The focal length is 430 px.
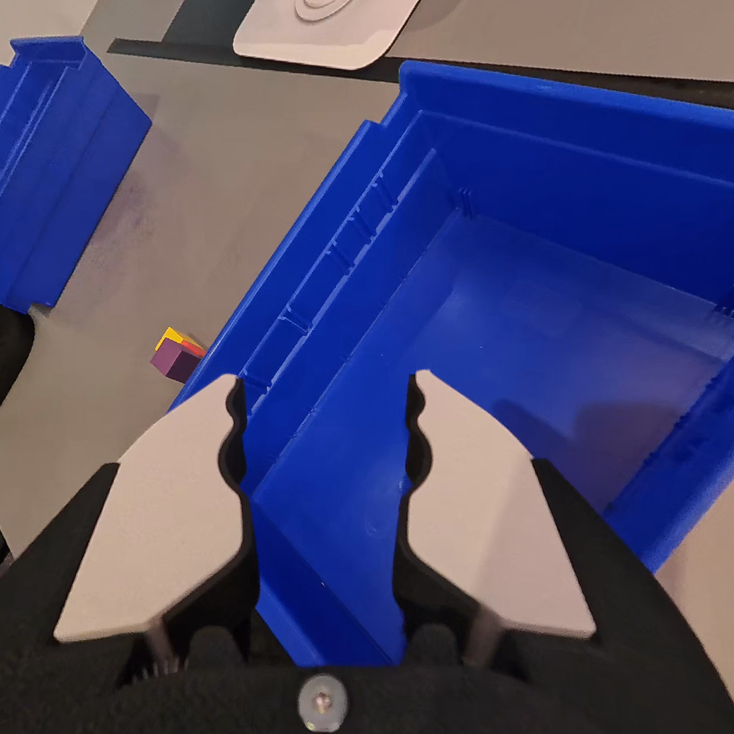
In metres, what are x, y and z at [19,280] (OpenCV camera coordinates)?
(-0.404, -0.099, 0.475)

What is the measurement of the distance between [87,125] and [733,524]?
64.7 centimetres

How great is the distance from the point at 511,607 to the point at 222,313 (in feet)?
1.221

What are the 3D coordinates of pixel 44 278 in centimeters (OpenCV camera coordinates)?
(-38.9, -10.6, 49.7)

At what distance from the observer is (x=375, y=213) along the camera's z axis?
0.272 metres

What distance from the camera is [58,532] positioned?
0.229ft

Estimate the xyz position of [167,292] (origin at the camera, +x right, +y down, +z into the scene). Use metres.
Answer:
(-0.206, -0.076, 0.433)

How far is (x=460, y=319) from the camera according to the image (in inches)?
11.55

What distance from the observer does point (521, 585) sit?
0.067 m

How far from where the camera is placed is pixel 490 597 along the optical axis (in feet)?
0.213

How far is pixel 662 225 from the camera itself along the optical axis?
22.0 cm

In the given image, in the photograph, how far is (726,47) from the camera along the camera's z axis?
0.286m

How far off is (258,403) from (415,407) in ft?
0.588

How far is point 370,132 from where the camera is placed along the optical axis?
0.796 feet

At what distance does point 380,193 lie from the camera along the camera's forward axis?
10.49 inches
